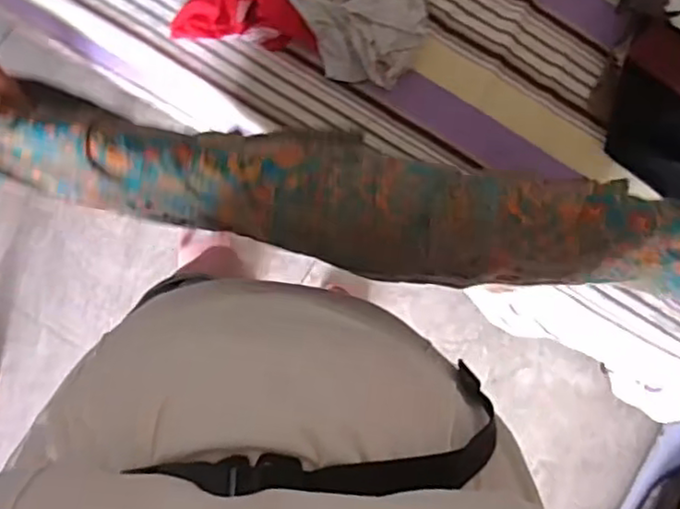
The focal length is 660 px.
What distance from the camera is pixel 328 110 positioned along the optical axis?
943mm

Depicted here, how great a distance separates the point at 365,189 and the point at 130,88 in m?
0.802

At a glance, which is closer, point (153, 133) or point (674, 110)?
point (153, 133)

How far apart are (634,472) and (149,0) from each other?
1.252m

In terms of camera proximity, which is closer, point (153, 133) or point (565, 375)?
point (153, 133)

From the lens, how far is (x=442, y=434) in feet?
1.145

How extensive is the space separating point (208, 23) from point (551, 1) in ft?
1.662

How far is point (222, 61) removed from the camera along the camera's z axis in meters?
0.929

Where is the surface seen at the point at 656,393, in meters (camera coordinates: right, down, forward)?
(0.546, 0.234, 1.145)

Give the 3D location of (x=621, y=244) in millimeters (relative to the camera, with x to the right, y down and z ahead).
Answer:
(193, -8, 446)

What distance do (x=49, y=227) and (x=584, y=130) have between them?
101.3 cm

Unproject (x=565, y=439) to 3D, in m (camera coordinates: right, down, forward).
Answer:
(0.460, 0.371, 1.369)

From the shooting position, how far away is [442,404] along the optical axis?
36.4 centimetres

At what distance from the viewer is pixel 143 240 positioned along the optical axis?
53.57 inches

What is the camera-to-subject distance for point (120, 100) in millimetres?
1310

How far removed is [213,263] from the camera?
85.8cm

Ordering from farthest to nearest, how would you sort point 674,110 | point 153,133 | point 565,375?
1. point 565,375
2. point 674,110
3. point 153,133

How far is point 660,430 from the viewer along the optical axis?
1.363 metres

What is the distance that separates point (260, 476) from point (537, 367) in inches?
46.18

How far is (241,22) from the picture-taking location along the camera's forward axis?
900mm

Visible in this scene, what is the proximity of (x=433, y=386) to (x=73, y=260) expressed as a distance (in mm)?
1125

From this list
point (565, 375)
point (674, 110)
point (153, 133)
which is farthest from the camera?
point (565, 375)
